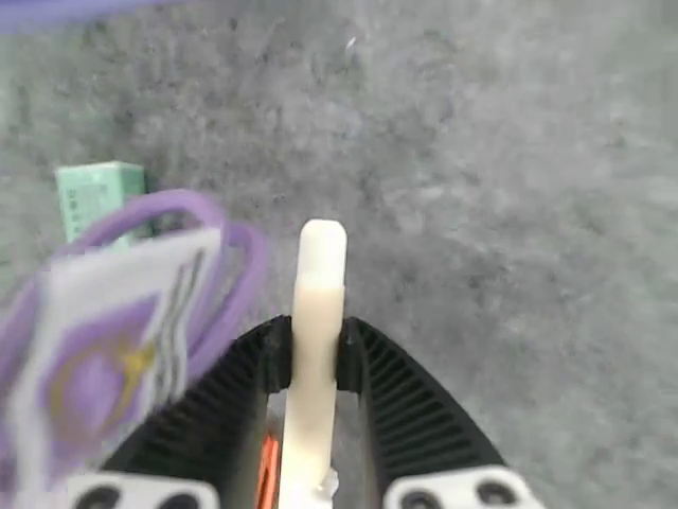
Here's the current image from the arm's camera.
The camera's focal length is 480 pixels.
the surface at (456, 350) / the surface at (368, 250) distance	4 cm.
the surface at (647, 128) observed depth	13 cm.
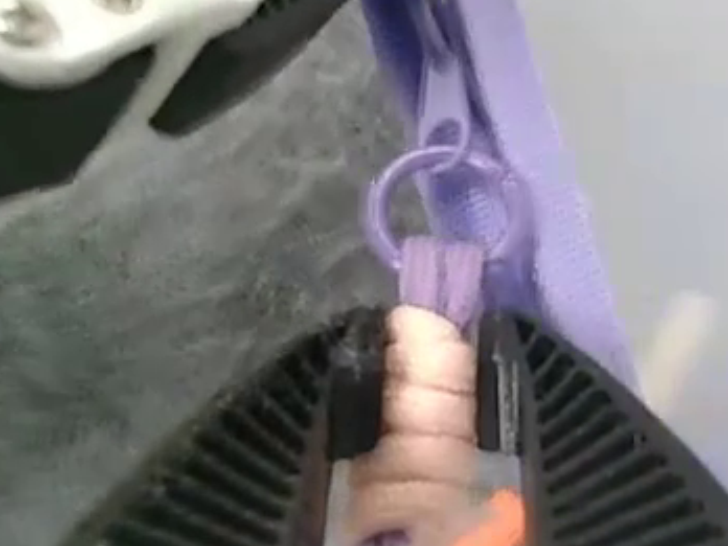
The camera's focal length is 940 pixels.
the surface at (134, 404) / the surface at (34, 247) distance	5 cm.
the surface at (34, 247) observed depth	26 cm.
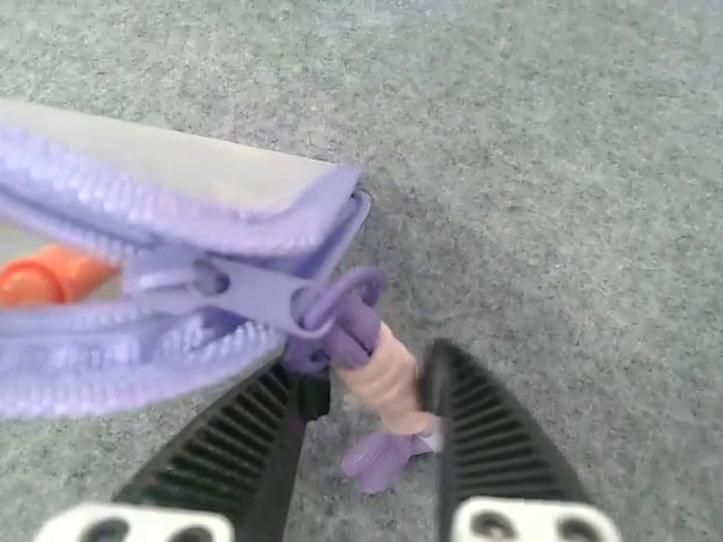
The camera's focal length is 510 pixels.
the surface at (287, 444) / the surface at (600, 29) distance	30 cm.
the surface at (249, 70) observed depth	30 cm.
